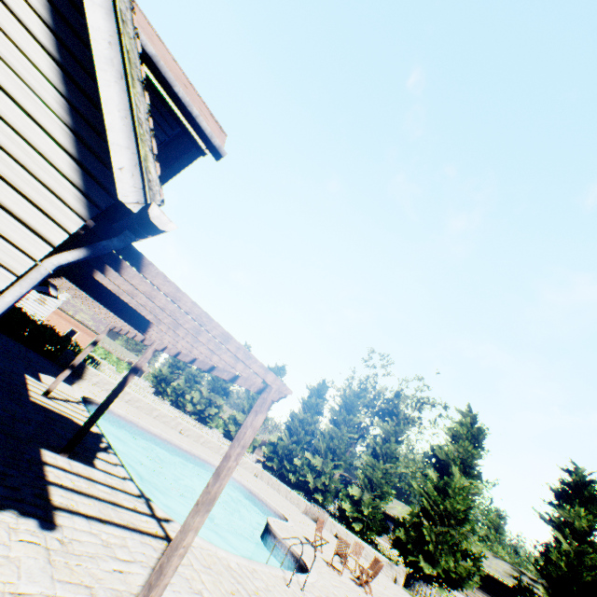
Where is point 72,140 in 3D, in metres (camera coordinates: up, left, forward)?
(1.35, 1.93, 2.55)

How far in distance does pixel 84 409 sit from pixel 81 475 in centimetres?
648

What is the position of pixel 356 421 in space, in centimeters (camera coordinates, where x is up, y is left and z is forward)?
(-1239, -589, 3014)

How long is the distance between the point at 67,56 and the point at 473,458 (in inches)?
1151

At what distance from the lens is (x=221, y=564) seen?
6297 millimetres

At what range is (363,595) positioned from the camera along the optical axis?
1105 centimetres

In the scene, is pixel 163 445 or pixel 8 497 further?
pixel 163 445

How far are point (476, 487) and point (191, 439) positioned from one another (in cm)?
2237

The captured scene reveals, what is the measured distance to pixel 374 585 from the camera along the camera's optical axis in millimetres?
14055

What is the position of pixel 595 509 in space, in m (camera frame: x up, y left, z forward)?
(-13.49, -18.97, 19.06)

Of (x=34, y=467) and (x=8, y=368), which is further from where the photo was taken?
(x=8, y=368)

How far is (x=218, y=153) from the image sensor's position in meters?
4.54

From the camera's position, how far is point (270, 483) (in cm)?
2745

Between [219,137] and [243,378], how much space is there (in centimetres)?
423

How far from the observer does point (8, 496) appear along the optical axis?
13.9 feet

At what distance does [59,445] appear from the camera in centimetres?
699

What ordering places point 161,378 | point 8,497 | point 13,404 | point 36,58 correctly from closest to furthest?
point 36,58 < point 8,497 < point 13,404 < point 161,378

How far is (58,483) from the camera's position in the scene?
536cm

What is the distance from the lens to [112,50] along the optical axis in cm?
238

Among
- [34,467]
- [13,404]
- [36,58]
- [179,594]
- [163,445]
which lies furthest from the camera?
[163,445]

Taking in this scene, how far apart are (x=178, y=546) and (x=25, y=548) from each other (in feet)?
6.02

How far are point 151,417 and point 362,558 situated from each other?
17.7 metres

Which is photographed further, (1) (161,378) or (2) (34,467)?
(1) (161,378)
